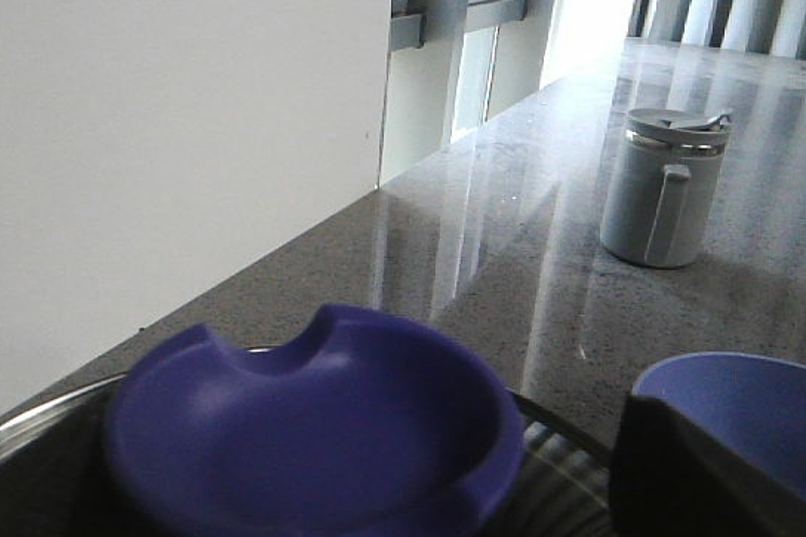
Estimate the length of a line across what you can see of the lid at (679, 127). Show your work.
True span ≈ 8.6 cm
Edges: (627, 126), (729, 128)
Span in the image = √((729 − 627)² + (128 − 126)²) = 102 px
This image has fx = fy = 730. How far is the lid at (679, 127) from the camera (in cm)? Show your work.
Distance from the camera = focal length × true span ÷ span in the image = 730 × 8.6 ÷ 102 = 61.5 cm
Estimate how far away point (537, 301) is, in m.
0.569
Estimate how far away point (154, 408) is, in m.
0.108
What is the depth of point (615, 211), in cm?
65.0
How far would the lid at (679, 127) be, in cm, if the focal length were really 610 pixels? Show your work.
Distance from the camera = focal length × true span ÷ span in the image = 610 × 8.6 ÷ 102 = 51.4 cm
